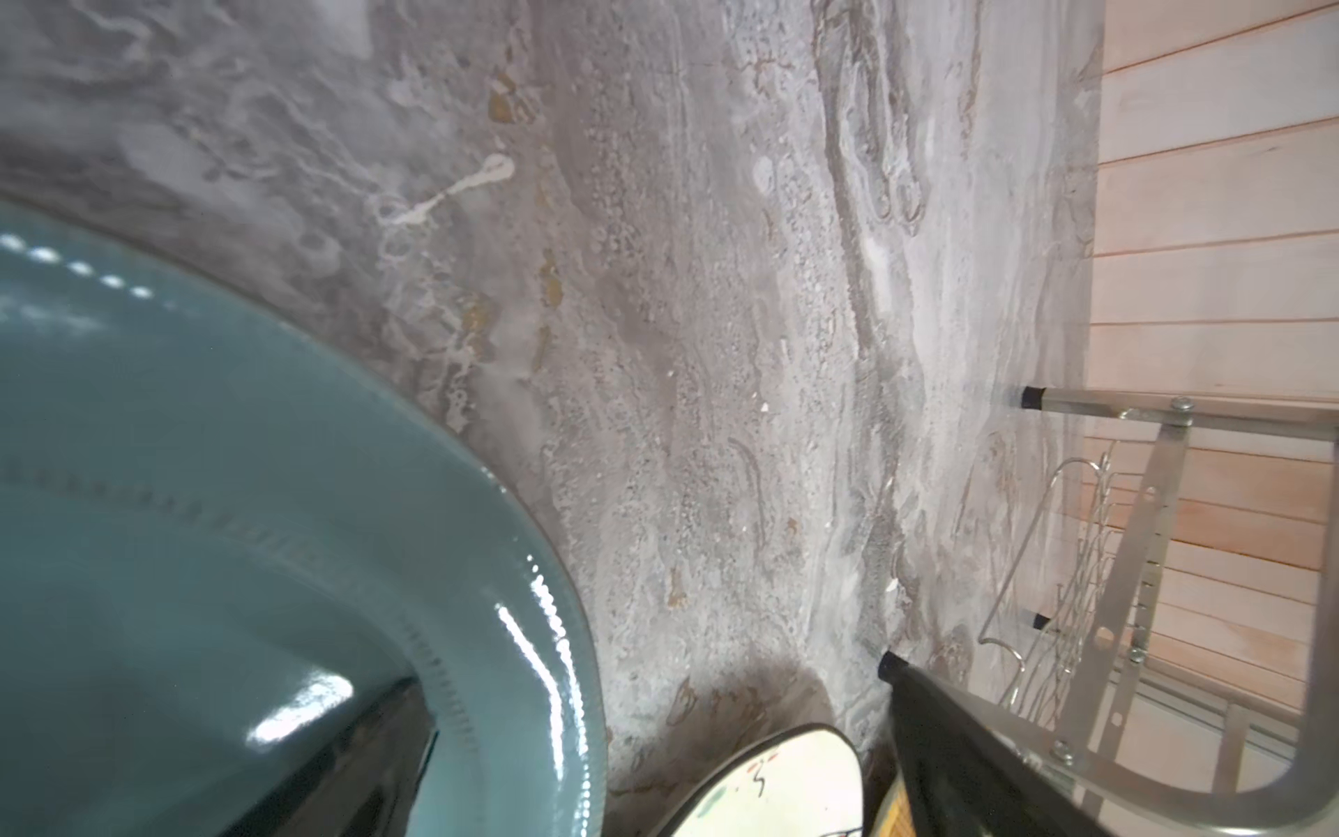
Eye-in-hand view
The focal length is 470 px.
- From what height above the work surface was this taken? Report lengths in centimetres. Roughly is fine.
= 11
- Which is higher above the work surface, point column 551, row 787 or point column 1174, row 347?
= point column 1174, row 347
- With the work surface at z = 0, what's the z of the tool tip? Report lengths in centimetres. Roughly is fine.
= 4
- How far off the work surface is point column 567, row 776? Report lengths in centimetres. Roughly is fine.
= 2
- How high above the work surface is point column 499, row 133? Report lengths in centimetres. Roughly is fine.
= 0
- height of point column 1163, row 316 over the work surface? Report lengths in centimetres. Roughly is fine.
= 4
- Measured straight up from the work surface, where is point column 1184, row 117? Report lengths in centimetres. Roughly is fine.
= 4
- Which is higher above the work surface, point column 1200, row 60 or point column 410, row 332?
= point column 1200, row 60
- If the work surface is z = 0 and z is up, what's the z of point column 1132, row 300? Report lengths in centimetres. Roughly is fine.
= 2
